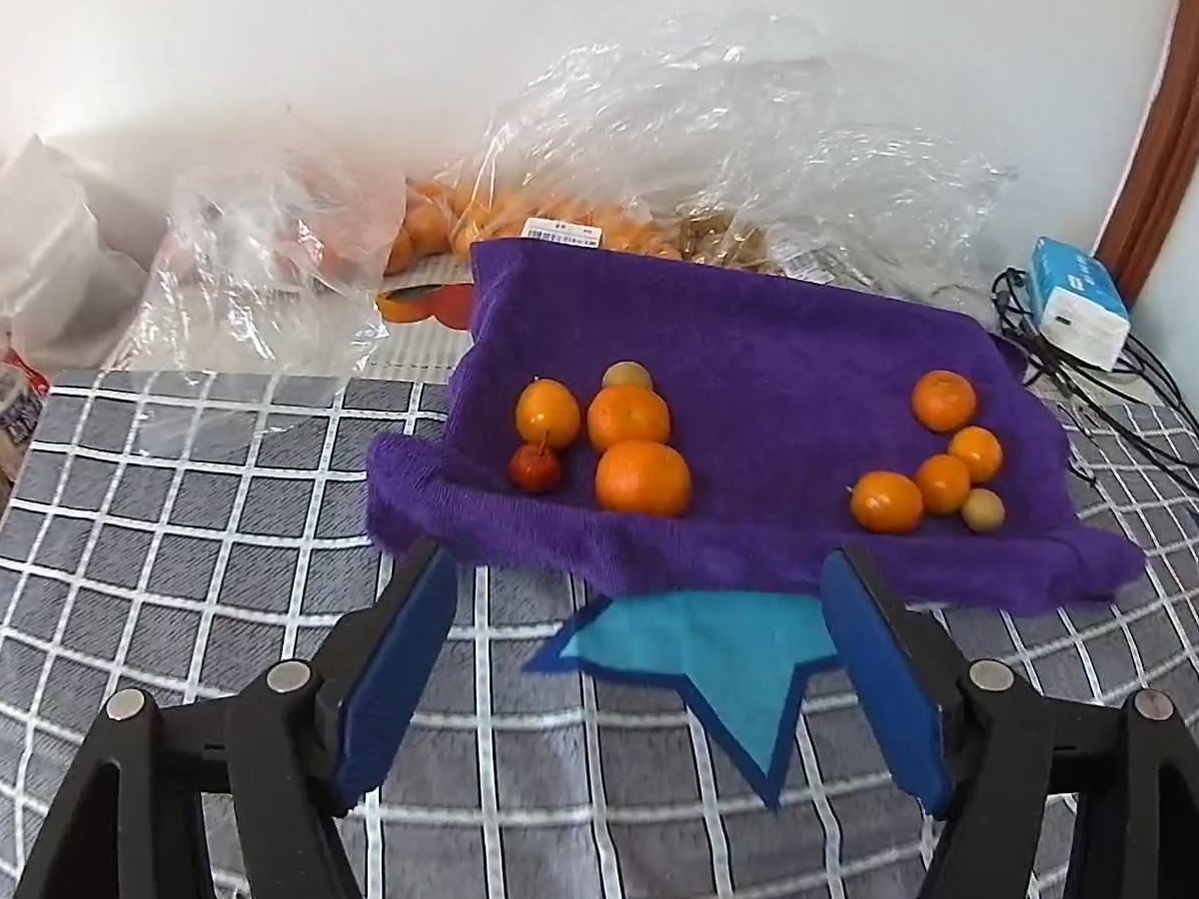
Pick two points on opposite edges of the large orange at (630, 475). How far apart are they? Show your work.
Physical span ≈ 4.1 cm
Edges: (596, 472), (690, 481)
Span in pixels = √((690 - 596)² + (481 - 472)²) = 94 px
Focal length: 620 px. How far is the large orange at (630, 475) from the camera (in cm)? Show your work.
Distance from the camera = focal length × physical span / span in pixels = 620 × 4.1 / 94 = 27.0 cm
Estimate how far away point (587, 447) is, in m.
0.304
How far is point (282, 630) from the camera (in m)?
0.212
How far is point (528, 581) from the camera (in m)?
0.251
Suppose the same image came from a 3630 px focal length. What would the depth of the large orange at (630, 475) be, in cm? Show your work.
Distance from the camera = focal length × physical span / span in pixels = 3630 × 4.1 / 94 = 158.3 cm
